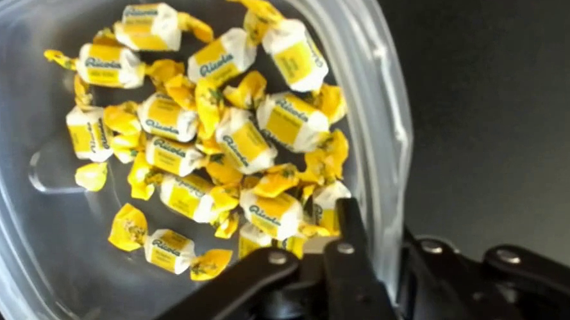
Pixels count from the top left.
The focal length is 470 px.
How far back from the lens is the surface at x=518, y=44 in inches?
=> 6.8 in.
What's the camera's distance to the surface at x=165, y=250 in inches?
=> 8.0 in.
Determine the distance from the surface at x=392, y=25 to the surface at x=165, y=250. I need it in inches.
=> 5.2 in.
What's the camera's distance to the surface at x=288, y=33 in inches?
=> 6.3 in.
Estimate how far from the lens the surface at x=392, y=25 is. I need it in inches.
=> 7.1 in.
